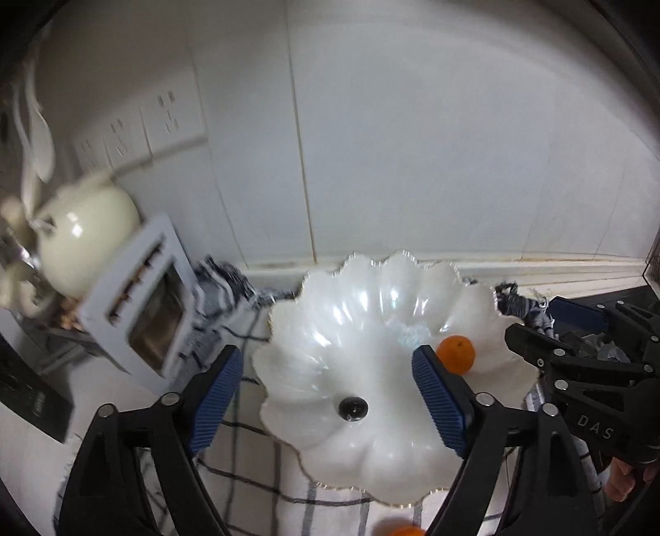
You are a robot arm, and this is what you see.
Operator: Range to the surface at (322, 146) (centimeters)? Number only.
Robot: 25.0
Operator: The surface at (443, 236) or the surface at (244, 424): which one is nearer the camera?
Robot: surface at (244, 424)
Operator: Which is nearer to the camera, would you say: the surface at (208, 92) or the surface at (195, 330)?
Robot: surface at (208, 92)
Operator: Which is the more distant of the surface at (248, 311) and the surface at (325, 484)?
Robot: surface at (248, 311)
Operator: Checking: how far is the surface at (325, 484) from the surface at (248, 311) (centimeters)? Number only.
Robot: 26.0
